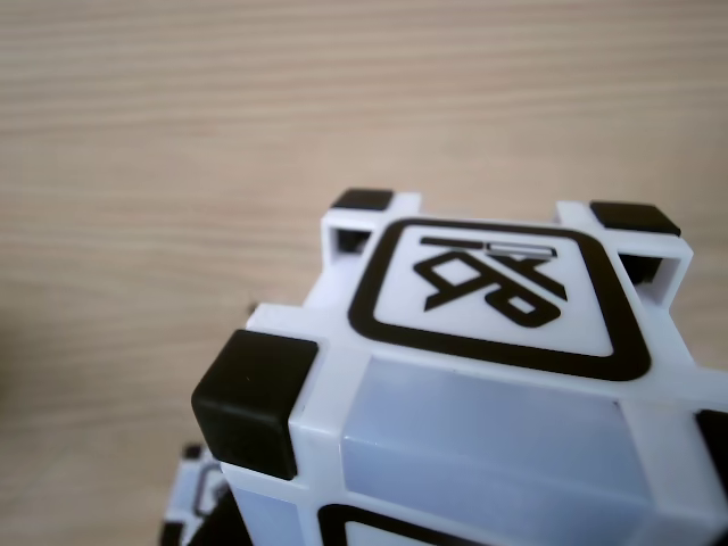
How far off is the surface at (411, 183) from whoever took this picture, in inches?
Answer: 5.3 in
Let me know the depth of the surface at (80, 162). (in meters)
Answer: 0.124 m
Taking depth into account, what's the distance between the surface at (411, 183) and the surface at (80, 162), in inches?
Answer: 6.0 in
